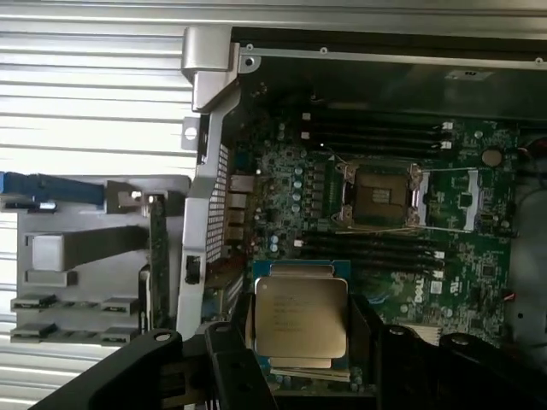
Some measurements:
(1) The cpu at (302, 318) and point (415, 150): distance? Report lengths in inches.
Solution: about 11.4 inches
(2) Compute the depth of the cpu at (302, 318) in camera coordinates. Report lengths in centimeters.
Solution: about 13.8 centimeters
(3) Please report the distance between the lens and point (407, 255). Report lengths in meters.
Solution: about 0.366 meters
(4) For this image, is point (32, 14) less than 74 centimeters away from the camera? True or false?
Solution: true
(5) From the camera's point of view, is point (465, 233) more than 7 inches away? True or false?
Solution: true
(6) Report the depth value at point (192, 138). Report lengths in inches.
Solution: about 9.7 inches
